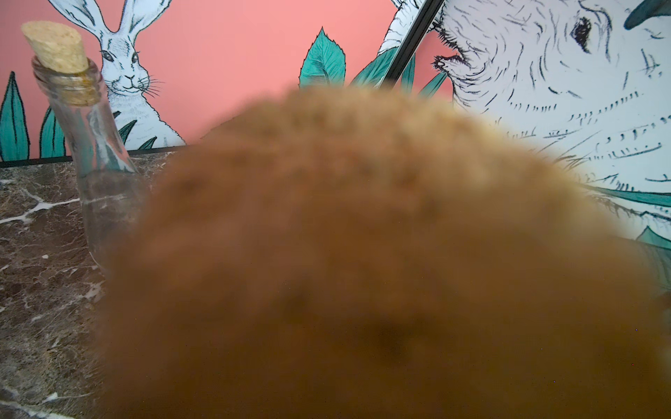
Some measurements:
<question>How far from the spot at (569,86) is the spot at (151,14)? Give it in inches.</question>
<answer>30.1 in or so.</answer>
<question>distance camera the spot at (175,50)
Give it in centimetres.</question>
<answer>I'd say 41.7 cm.</answer>
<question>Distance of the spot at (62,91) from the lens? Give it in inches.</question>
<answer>5.3 in from the camera.</answer>
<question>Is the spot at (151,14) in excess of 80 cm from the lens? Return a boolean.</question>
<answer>False</answer>
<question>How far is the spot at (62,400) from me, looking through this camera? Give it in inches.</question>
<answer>Around 10.5 in.</answer>
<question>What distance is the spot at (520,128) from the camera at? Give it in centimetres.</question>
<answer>About 54.1 cm.</answer>
